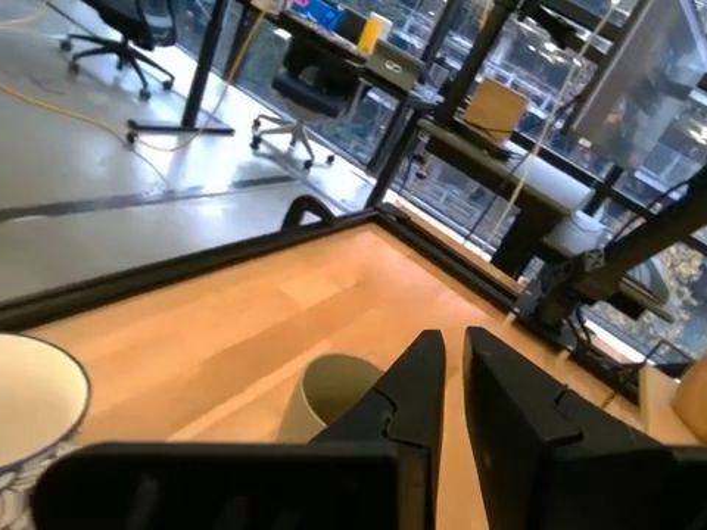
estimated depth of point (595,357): 78 cm
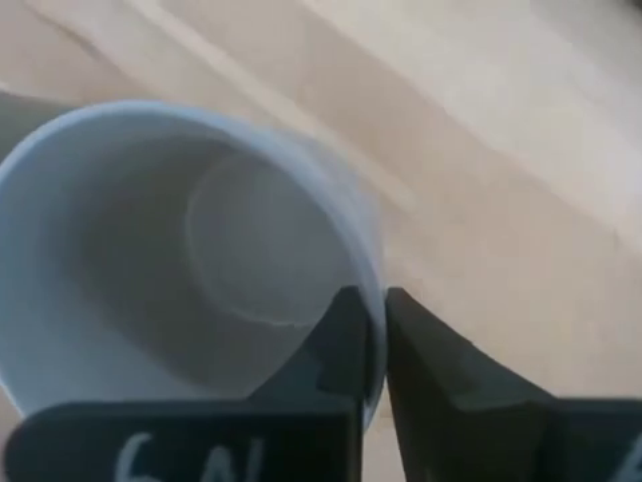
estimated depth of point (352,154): 26 cm
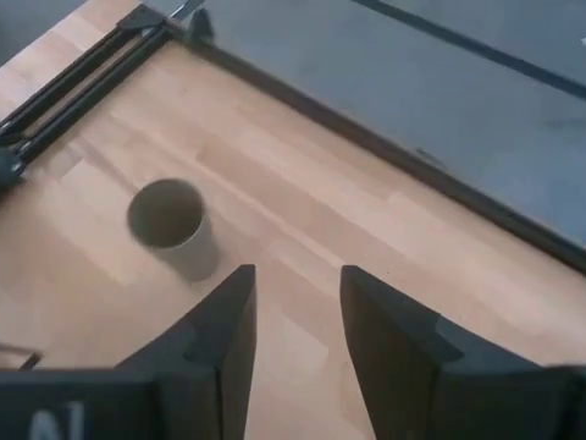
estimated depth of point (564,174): 155 cm
